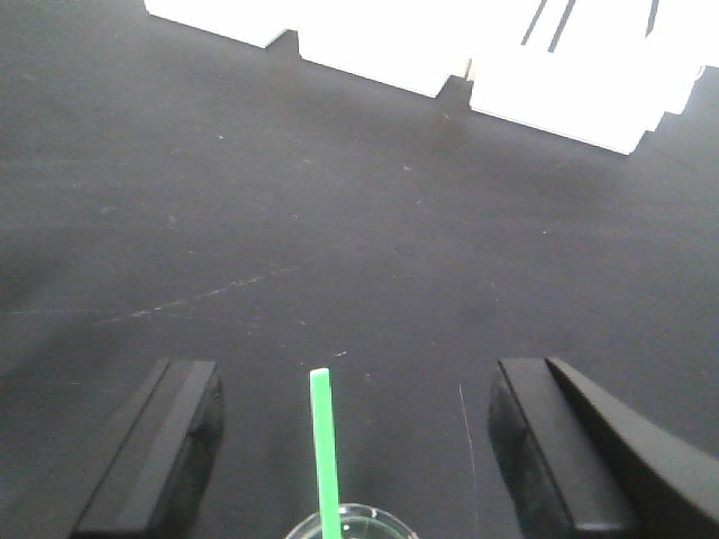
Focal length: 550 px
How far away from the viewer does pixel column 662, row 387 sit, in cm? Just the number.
28.2
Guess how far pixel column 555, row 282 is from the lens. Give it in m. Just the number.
0.326
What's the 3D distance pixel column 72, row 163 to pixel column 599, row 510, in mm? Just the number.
372
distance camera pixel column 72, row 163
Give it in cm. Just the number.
36.2
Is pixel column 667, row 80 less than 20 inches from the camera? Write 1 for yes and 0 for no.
1
